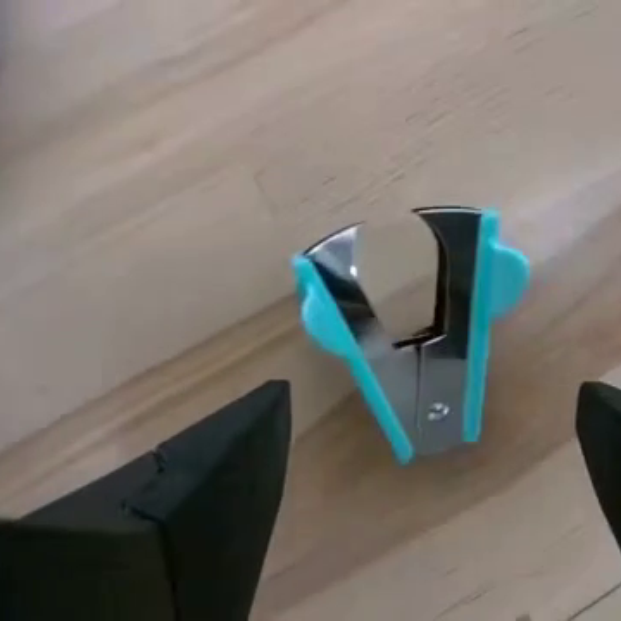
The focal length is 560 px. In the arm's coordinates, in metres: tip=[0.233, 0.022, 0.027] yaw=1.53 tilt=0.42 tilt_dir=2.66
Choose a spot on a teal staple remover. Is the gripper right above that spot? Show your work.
Teal staple remover: at (418, 373)
Going straight down, the gripper lands at: (418, 405)
Gap right in the image ≈ 0.000 m
Gap up in the image ≈ 0.007 m
Image right, in the arm's axes = (cos(yaw), sin(yaw)) = (cos(1.53), sin(1.53)) = (0.041, 0.999)
Image up, in the arm's axes = (-sin(yaw), cos(yaw)) = (-0.999, 0.041)
Move = gap right · image right + gap up · image up = 0.000 · (0.041, 0.999) + 0.007 · (-0.999, 0.041) = (-0.007, 0.000) m
Goal = tip + move = (0.233, 0.022) + (-0.007, 0.000) = (0.226, 0.022) m
Length of the move = √((-0.007)² + 0.000²) = 0.007 m
Lined up (within 0.02 m)? 0.007 < 0.02, so yes
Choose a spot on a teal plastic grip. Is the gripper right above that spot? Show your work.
Teal plastic grip: at (502, 266)
Going straight down, the gripper lands at: (418, 405)
Gap right in the image ≈ 0.016 m
Gap up in the image ≈ 0.030 m
Image right, in the arm's axes = (cos(yaw), sin(yaw)) = (cos(1.53), sin(1.53)) = (0.041, 0.999)
Image up, in the arm's axes = (-sin(yaw), cos(yaw)) = (-0.999, 0.041)
Move = gap right · image right + gap up · image up = 0.016 · (0.041, 0.999) + 0.030 · (-0.999, 0.041) = (-0.029, 0.017) m
Goal = tip + move = (0.233, 0.022) + (-0.029, 0.017) = (0.204, 0.039) m
Length of the move = √((-0.029)² + 0.017²) = 0.034 m
Lined up (within 0.02 m)? 0.034 ≥ 0.02, so no
